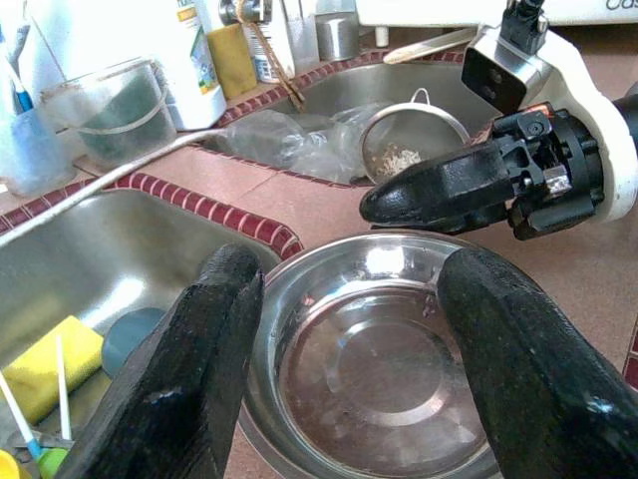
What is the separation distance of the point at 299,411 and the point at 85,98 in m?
0.375

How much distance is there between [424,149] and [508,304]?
625 millimetres

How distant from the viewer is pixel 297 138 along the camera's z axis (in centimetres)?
59.4

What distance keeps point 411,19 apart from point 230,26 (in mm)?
291

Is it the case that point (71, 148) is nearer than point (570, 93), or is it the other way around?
point (570, 93)

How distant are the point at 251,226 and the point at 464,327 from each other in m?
0.254

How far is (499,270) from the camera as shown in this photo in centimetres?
8.5

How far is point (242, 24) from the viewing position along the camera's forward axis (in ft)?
1.946

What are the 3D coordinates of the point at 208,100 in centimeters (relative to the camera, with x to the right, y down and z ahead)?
(-14.3, -17.1, 50.8)

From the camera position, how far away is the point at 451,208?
0.647 ft

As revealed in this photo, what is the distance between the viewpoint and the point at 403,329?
0.203 m

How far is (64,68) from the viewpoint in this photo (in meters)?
0.464

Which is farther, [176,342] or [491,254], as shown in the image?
[491,254]

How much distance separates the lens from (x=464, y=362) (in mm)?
92

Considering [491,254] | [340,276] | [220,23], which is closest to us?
[491,254]

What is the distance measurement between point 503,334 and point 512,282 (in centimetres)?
1.3

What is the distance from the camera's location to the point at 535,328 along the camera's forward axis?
0.217ft

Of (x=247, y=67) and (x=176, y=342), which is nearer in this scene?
(x=176, y=342)

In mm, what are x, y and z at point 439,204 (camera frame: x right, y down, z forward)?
(57, -16, 196)

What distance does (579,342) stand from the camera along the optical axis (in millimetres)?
64

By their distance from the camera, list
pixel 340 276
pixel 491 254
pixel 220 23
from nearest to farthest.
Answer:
1. pixel 491 254
2. pixel 340 276
3. pixel 220 23

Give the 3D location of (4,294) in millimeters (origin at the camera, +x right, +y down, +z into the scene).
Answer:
(-311, 58, 393)

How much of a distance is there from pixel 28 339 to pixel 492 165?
47.4 cm
